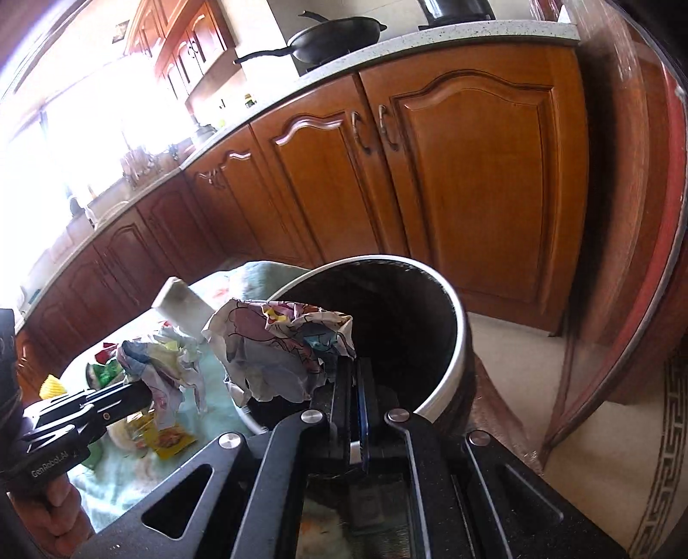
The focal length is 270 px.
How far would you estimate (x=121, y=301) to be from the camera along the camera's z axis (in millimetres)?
1082

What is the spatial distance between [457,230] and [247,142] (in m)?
0.710

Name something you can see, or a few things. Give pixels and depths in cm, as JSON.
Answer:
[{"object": "crumpled printed paper", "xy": [275, 348], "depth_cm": 12.5}]

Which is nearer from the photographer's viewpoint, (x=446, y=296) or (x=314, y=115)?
(x=446, y=296)

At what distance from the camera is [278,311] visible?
4.91 inches

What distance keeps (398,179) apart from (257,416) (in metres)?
0.545

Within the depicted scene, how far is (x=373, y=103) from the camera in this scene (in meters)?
0.440

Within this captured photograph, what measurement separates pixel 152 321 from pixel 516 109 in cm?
73.9

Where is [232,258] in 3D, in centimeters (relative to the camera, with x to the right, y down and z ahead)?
(-73.3, -22.2, 153.4)

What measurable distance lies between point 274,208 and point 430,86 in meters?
0.712

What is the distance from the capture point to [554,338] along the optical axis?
56.3 centimetres

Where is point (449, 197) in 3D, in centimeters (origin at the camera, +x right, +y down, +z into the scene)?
(21.1, -20.5, 50.5)

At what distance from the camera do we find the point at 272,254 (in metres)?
1.181

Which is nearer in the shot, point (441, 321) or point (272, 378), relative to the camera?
point (272, 378)

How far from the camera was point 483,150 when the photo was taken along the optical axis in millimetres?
386

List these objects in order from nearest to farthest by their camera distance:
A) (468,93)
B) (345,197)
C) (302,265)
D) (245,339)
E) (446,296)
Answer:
(245,339)
(446,296)
(468,93)
(345,197)
(302,265)

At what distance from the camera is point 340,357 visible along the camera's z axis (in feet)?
0.393

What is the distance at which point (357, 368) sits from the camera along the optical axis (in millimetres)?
112
